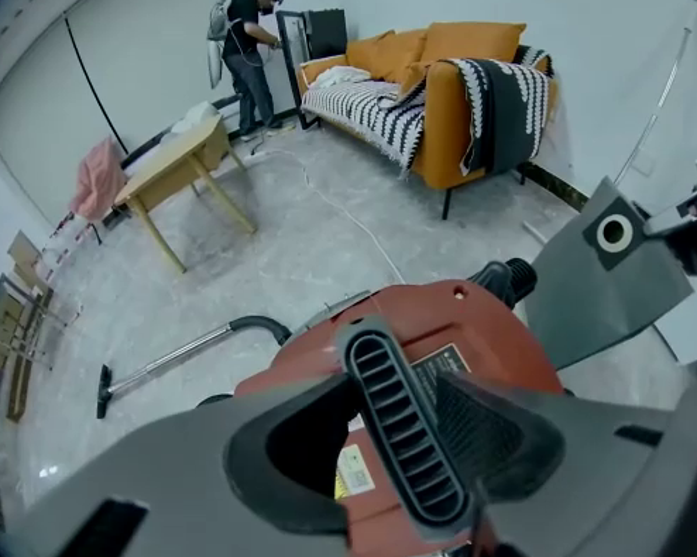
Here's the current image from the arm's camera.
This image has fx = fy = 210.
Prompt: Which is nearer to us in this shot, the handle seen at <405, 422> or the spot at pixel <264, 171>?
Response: handle seen at <405, 422>

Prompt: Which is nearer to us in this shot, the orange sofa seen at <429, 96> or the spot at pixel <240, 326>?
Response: orange sofa seen at <429, 96>

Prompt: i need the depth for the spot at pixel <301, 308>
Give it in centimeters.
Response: 70.5

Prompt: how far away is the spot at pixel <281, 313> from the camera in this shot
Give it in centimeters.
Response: 71.0

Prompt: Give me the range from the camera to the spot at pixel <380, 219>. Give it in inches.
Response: 33.8

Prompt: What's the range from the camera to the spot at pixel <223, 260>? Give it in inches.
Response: 37.0

